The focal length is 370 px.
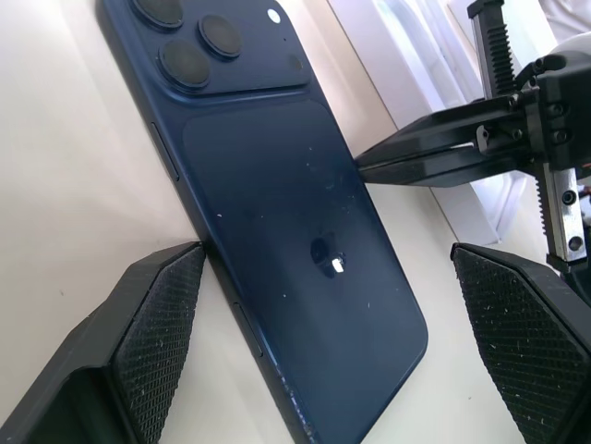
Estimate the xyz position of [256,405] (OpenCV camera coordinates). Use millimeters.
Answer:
(-11, 53, 104)

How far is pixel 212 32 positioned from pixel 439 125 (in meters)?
0.090

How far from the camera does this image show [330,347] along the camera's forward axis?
0.115 meters

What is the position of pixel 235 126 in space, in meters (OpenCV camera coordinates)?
(-0.019, -0.030, 0.112)

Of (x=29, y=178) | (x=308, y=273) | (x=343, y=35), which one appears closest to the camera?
(x=29, y=178)

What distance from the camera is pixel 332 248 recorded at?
5.07 inches

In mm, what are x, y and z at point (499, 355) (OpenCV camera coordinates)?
(44, 29, 79)

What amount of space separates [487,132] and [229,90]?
3.97 inches

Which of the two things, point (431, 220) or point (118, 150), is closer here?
point (118, 150)

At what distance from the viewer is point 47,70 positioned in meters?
0.091

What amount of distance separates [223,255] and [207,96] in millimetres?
48

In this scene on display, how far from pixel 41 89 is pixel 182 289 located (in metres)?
0.062

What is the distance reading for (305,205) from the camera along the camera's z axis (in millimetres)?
124

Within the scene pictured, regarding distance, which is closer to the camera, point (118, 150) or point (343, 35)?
point (118, 150)

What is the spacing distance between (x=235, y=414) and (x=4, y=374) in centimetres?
5.5

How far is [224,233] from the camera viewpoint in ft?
0.329

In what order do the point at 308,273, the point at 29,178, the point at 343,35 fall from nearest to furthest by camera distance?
the point at 29,178 → the point at 308,273 → the point at 343,35

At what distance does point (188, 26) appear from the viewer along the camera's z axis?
11.0 centimetres

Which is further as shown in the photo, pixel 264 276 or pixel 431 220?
pixel 431 220

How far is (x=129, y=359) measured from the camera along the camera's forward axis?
5.9cm

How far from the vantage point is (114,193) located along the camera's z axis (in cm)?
9.4

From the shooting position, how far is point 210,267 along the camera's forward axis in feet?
0.345

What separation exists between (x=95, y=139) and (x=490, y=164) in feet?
0.469
